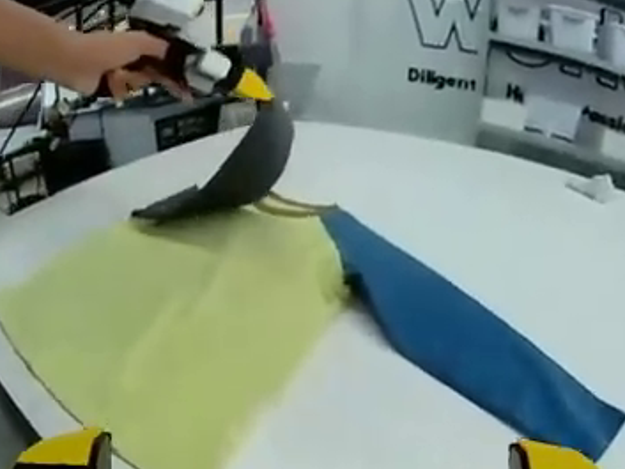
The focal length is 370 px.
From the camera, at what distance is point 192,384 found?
257 mm

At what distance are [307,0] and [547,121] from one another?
74.03 inches

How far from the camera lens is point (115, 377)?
0.256 meters

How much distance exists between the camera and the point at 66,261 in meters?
0.419

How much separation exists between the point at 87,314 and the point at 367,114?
2774 mm

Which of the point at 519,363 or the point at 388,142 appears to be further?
the point at 388,142

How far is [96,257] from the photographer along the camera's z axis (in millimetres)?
427

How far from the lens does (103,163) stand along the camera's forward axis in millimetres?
2435

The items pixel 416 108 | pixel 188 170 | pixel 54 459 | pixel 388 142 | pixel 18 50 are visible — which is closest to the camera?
pixel 54 459

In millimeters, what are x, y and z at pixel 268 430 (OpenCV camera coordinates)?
(-29, 131, 225)

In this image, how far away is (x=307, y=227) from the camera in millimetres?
494

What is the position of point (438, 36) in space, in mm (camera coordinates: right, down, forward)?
(911, -1462, 2355)

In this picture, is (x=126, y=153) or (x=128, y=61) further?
(x=126, y=153)

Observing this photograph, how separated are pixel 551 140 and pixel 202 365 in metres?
2.213

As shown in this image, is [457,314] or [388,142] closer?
[457,314]

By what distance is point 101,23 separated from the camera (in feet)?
13.801

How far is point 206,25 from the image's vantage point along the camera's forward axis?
3.606 m

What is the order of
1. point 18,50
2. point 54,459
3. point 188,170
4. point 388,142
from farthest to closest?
point 388,142 → point 188,170 → point 18,50 → point 54,459

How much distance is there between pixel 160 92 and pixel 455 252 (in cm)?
279.4

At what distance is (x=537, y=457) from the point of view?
0.078m

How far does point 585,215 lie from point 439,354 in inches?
22.85

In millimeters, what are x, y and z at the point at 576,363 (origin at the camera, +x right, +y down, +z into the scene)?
(249, 114, 272)

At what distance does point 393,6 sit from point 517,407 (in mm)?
2877
